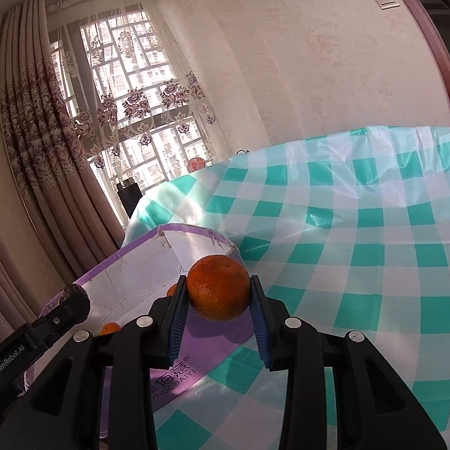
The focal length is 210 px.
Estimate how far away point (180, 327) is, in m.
0.091
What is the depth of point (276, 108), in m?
0.870
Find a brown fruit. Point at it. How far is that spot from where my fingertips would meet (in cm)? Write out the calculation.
Where the fingertips would meet: pixel (221, 288), depth ≈ 12.9 cm
Brown fruit: pixel (218, 281), depth ≈ 10.4 cm
Forward = object depth - fingertip depth = 10.4 - 12.9 = -2.5 cm
Right of the fingertips ≈ -0.2 cm
Down from the fingertips ≈ -1.0 cm
Straight-line distance = sqrt(forward^2 + right^2 + down^2) = sqrt((-2.5)^2 + (-0.2)^2 + (-1.0)^2) = 2.7 cm
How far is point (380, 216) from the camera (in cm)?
33.0
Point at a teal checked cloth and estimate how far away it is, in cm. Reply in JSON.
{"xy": [366, 228], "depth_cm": 33.0}
